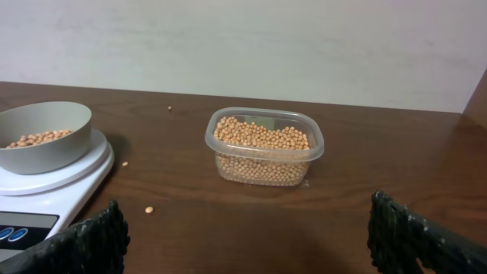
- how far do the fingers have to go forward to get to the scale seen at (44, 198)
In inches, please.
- 5.9 inches.
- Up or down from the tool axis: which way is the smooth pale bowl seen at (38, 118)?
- Down.
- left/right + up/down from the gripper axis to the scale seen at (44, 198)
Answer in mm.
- 225 millimetres left and 109 millimetres down.
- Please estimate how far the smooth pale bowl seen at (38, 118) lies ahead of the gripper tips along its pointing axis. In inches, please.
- 9.6 inches.
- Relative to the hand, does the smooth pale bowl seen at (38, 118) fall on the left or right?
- Left.
